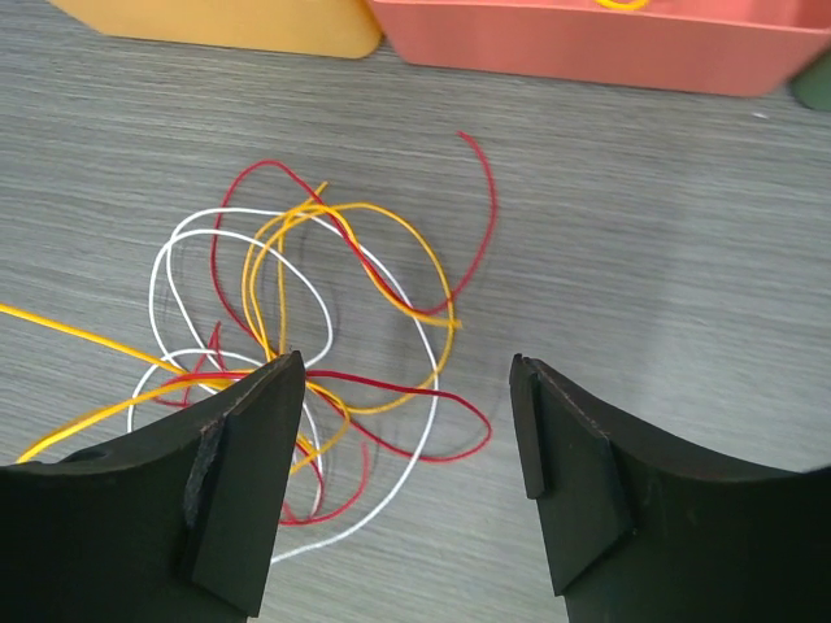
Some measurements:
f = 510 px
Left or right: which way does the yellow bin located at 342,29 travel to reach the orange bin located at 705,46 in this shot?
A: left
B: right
B: right

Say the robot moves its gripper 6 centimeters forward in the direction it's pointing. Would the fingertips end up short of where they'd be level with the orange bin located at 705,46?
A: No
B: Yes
B: Yes

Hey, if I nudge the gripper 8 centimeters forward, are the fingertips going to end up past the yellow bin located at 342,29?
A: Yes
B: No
B: No

